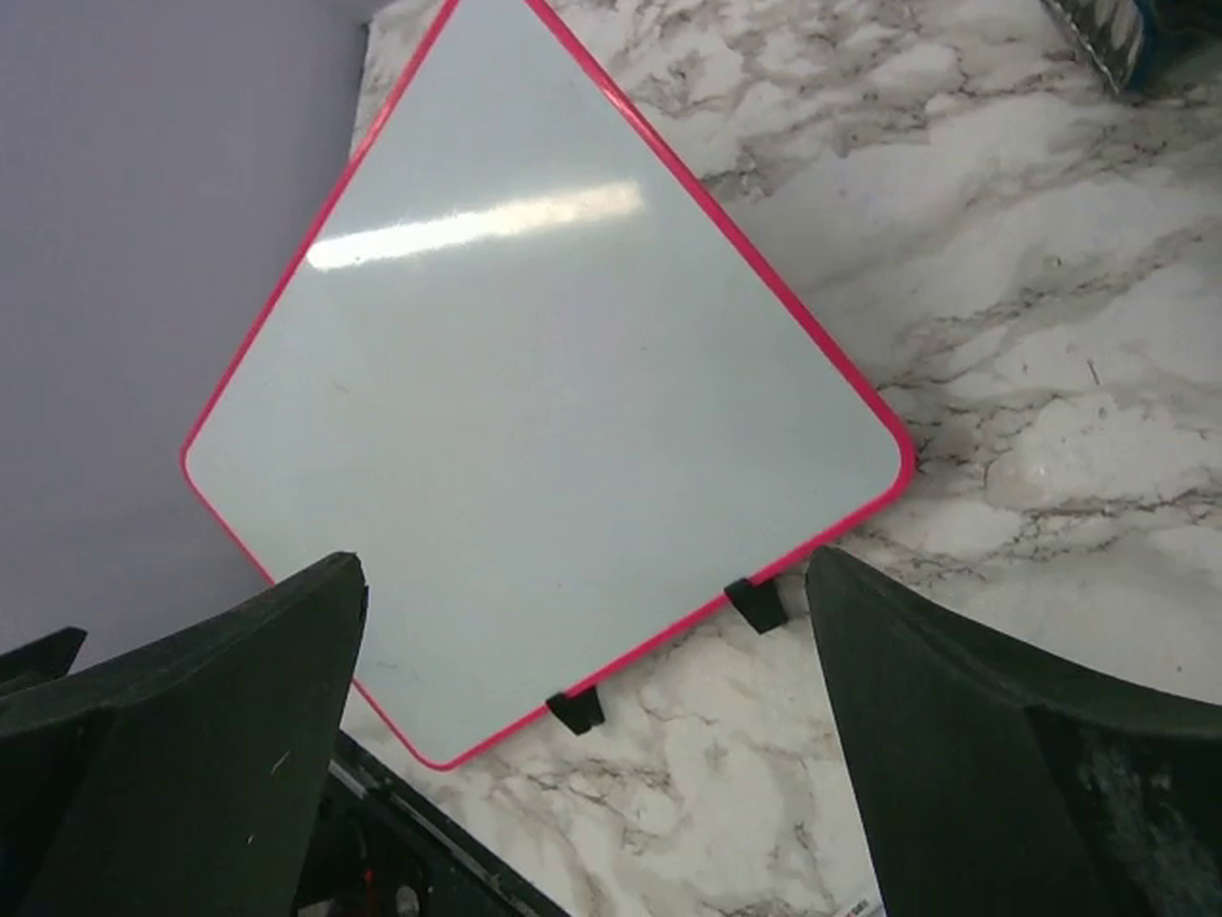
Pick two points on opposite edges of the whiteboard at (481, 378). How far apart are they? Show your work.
Actual size ≈ 29.4 cm
Endpoints: (333, 200), (687, 624)
Size in the image = √((687 − 333)² + (624 − 200)²) = 552 px
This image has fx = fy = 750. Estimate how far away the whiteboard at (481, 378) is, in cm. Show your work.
Distance = focal length × actual size / size in the image = 750 × 29.4 / 552 = 39.9 cm
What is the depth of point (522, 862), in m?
0.51
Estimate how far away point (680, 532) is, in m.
0.38
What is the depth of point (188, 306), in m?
0.74
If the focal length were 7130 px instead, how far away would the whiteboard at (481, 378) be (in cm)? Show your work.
Distance = focal length × actual size / size in the image = 7130 × 29.4 / 552 = 379.8 cm
